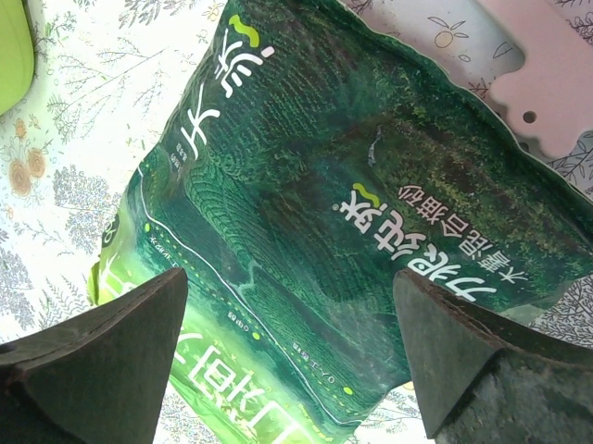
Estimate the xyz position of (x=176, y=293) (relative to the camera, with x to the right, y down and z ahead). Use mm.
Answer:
(-41, 25, 136)

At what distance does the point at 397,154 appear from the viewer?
169 mm

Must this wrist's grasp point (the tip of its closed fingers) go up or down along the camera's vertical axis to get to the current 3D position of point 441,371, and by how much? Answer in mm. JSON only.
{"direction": "down", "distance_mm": 18}

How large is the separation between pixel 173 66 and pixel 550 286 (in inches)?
10.65

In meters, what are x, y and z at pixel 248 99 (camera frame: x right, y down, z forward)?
(-0.021, -0.054, 0.177)

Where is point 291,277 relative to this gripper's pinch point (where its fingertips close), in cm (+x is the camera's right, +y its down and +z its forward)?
(0.0, 0.5, 2.9)

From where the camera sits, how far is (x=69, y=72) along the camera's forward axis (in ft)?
1.143

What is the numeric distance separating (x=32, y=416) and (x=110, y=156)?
12.63 inches

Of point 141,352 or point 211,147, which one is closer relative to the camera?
point 141,352

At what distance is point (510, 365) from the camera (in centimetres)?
6.9

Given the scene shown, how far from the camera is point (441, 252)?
0.154 meters

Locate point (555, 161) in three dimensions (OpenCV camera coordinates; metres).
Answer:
(0.124, -0.029, 0.193)

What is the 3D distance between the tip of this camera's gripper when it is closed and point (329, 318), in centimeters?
3.8

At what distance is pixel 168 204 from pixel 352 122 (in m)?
0.102

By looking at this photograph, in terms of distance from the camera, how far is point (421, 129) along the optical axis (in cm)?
17.3

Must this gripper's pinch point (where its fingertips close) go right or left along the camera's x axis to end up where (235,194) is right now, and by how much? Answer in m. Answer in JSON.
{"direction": "left", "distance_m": 0.025}

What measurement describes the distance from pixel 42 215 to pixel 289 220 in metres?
0.362

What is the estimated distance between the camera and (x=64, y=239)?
0.408 m

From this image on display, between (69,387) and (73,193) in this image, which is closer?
(69,387)

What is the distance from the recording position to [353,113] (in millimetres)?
179

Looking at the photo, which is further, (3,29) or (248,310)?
(3,29)

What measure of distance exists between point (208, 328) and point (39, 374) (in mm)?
180

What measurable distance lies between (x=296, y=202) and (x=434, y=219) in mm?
57

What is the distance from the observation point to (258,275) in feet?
0.631

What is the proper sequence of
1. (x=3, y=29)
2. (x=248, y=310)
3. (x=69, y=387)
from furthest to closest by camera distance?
(x=3, y=29) > (x=248, y=310) > (x=69, y=387)

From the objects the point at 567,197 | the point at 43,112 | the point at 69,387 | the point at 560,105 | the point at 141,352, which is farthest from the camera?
the point at 43,112

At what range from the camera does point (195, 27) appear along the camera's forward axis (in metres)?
0.275
